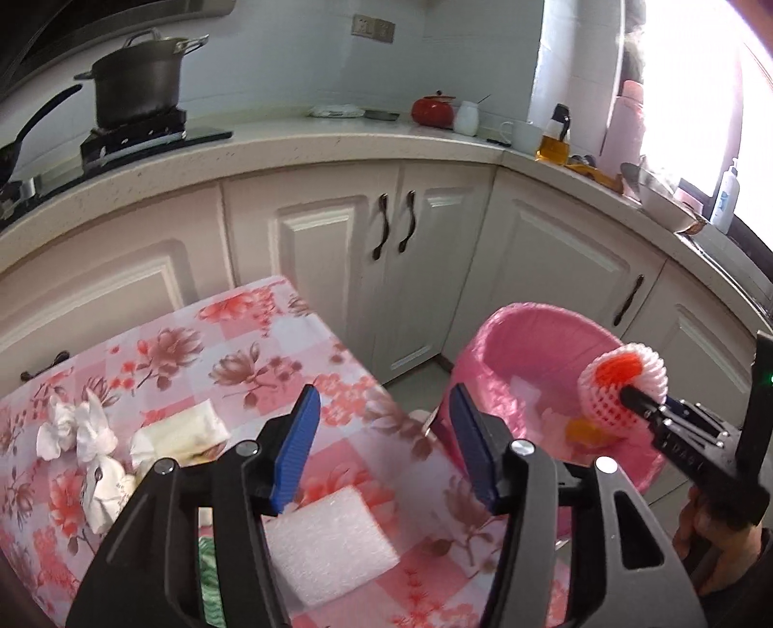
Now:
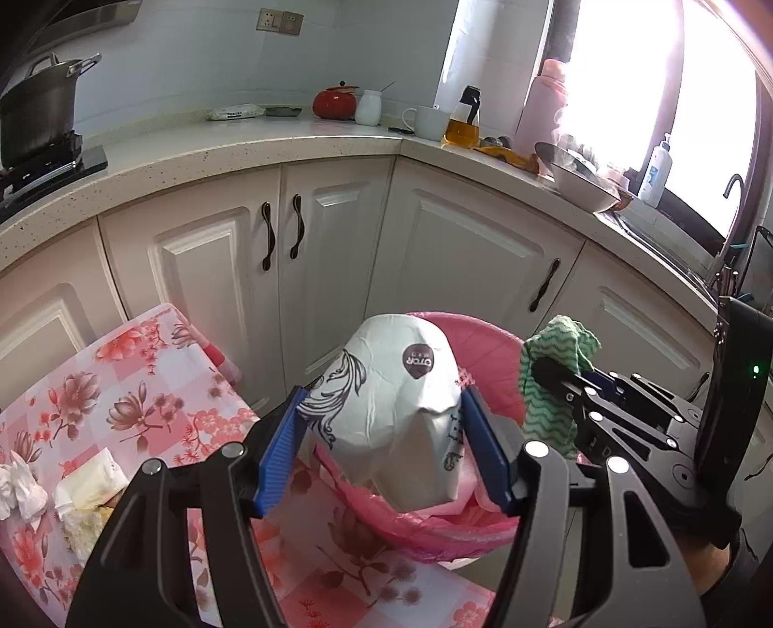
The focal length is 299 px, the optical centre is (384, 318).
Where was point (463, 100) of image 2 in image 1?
[554, 117]
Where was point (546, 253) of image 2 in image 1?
[632, 269]
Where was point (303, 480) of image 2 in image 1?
[423, 448]
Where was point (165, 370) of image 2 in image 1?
[281, 335]
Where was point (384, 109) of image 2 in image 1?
[481, 121]
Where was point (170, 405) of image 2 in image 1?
[287, 366]
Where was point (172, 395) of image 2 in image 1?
[289, 358]
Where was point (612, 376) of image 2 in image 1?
moved
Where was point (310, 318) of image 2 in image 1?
[405, 313]
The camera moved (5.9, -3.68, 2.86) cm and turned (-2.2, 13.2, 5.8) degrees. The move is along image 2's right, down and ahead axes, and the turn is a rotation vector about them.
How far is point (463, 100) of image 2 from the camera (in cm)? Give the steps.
Same point in image 1: (554, 117)
Lens distortion: too large to triangulate
Depth ~ 63.0 cm
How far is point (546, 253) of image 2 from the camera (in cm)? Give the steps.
Same point in image 1: (632, 269)
Lens distortion: too large to triangulate
Depth ~ 51.2 cm
